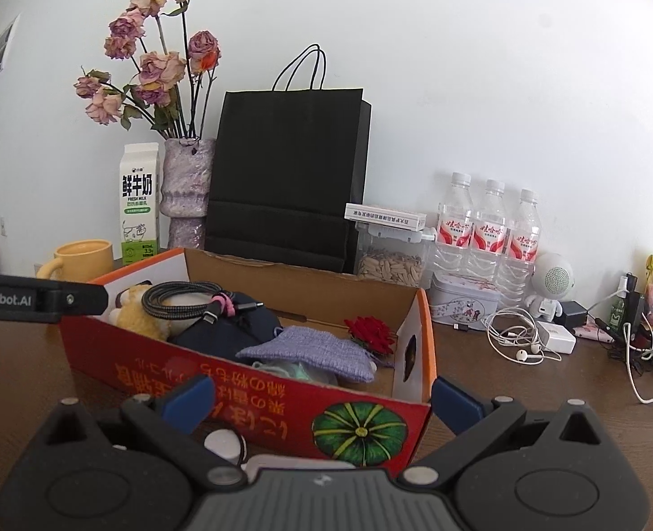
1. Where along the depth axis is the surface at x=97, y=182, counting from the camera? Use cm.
The camera is 76 cm from the surface at x=97, y=182.
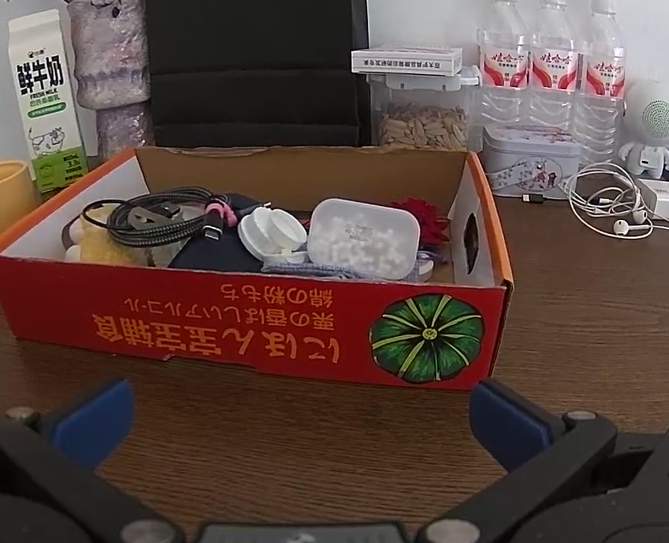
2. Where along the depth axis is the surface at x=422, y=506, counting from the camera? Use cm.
The camera is 22 cm from the surface at x=422, y=506.
